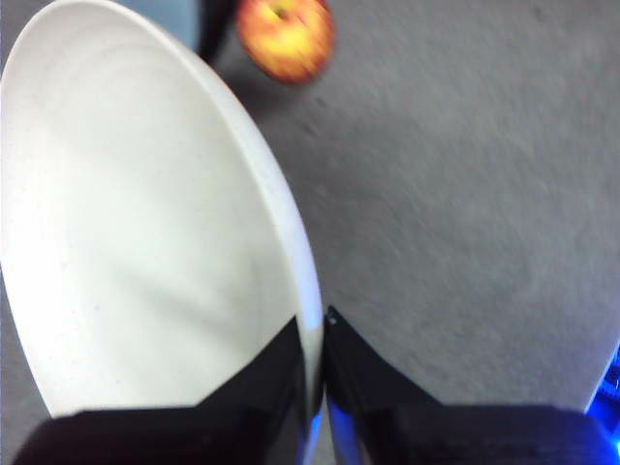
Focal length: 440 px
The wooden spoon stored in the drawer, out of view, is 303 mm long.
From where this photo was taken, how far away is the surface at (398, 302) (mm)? 316 mm.
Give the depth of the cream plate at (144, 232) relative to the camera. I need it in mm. 180 mm.
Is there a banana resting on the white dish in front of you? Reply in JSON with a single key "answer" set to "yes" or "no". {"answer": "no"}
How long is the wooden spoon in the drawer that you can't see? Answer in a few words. 303 mm long
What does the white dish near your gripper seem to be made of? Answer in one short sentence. It seems to be made of smooth, glossy ceramic or plastic.
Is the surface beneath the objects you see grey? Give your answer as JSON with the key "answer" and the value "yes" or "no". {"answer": "yes"}
